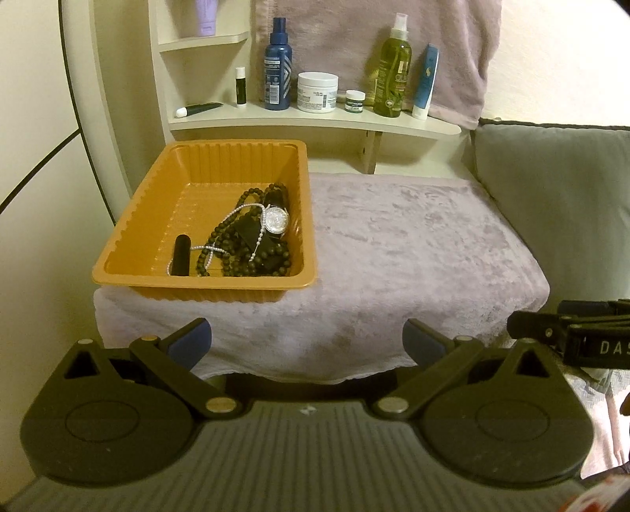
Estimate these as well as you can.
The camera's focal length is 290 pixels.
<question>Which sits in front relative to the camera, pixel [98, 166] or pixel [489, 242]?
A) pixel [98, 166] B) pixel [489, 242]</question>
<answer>B</answer>
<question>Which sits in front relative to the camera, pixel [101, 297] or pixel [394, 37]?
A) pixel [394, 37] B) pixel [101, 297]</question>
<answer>B</answer>
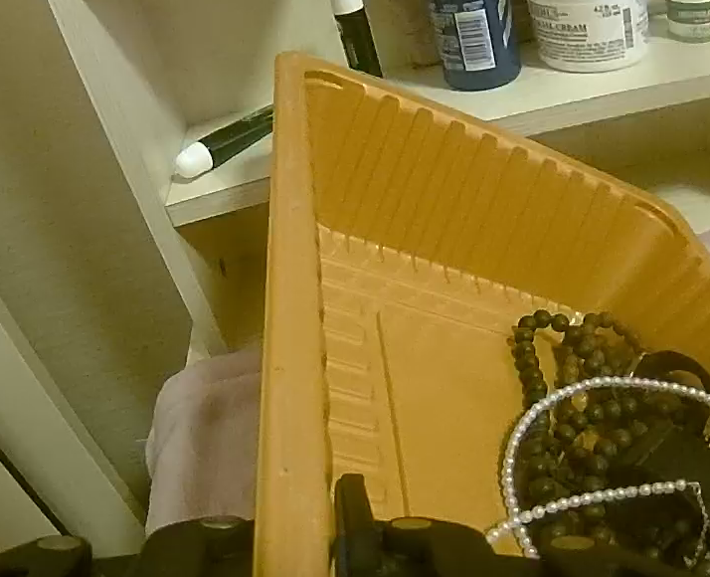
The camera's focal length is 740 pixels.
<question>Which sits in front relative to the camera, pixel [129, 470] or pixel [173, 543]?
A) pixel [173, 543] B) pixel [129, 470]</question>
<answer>A</answer>
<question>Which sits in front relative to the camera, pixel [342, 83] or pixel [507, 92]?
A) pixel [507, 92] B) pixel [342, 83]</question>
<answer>B</answer>
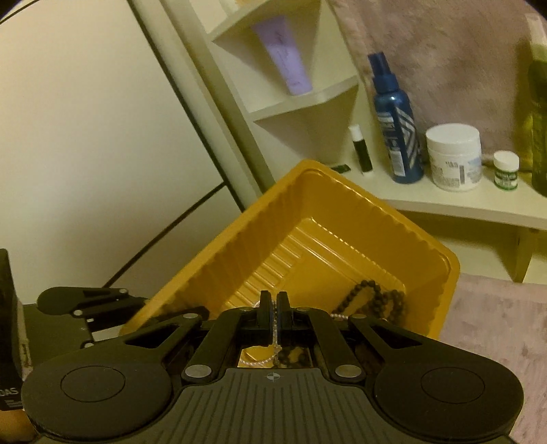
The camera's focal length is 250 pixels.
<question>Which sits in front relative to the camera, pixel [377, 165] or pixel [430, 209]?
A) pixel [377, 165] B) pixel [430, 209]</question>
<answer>B</answer>
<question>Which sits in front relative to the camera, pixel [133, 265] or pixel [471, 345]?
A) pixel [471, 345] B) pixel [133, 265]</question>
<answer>A</answer>
